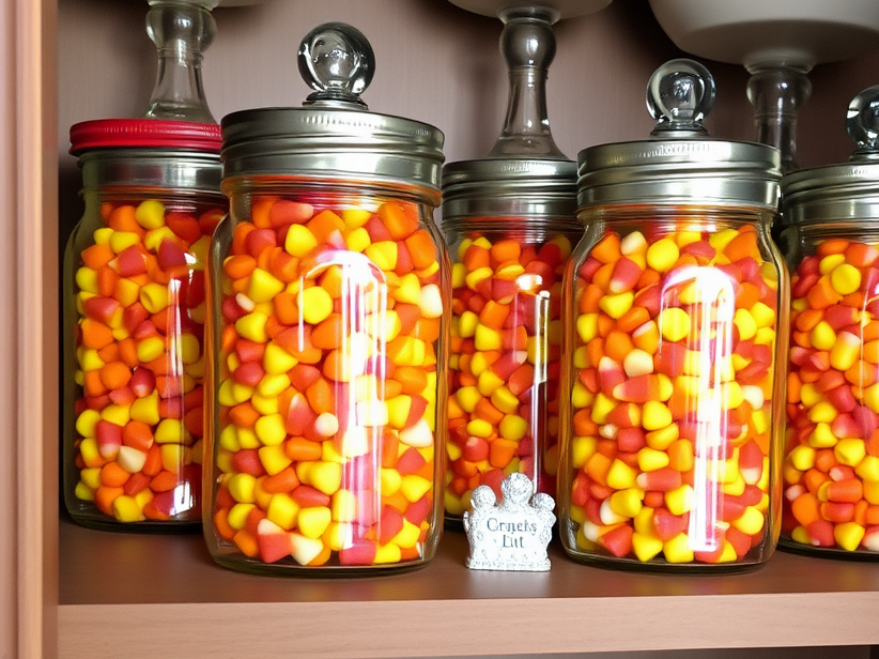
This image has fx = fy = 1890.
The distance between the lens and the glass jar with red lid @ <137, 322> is 87.7 cm.
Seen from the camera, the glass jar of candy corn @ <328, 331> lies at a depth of 79.7 cm.
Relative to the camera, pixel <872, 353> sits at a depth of 87.8 cm.
